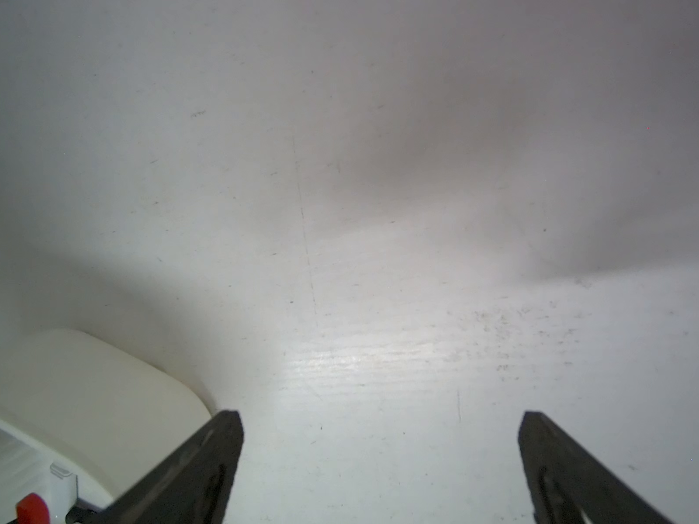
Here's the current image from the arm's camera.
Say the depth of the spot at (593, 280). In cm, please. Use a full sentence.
The distance between the lens and the spot at (593, 280) is 11.7 cm.

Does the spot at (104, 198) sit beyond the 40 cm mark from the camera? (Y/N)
N.

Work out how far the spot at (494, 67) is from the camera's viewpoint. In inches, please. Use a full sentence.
The estimated depth of the spot at (494, 67) from the camera is 4.2 in.

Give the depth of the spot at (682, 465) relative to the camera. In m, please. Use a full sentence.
The distance between the lens and the spot at (682, 465) is 0.127 m.

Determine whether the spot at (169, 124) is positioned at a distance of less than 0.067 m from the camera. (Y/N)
N.

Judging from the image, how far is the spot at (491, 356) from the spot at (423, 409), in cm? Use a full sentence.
The spot at (491, 356) and the spot at (423, 409) sit about 4.6 cm from each other.

